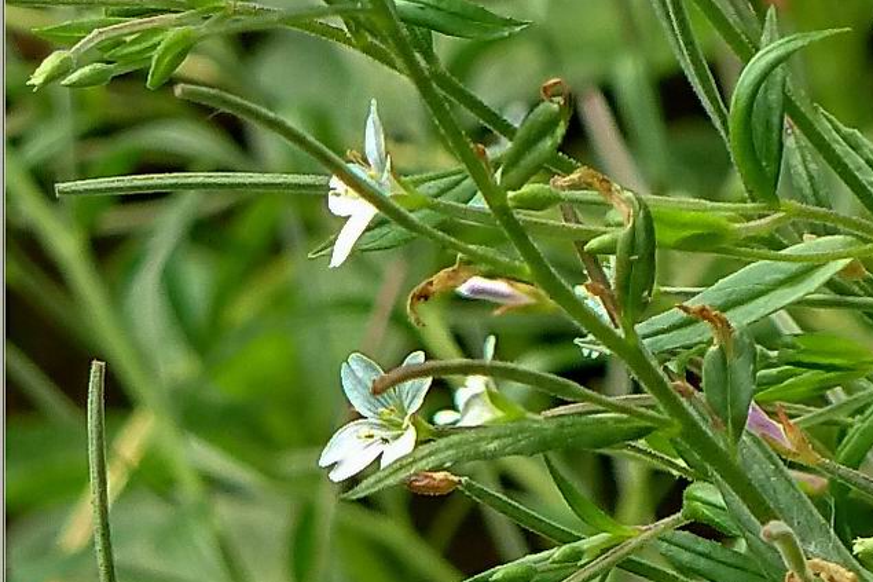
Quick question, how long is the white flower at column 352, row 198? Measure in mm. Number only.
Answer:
12
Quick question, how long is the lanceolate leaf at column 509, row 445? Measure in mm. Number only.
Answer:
20
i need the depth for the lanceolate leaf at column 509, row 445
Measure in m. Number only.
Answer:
0.158
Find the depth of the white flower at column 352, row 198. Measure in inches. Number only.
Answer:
6.7
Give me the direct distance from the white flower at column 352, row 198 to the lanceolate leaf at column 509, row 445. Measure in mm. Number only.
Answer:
24
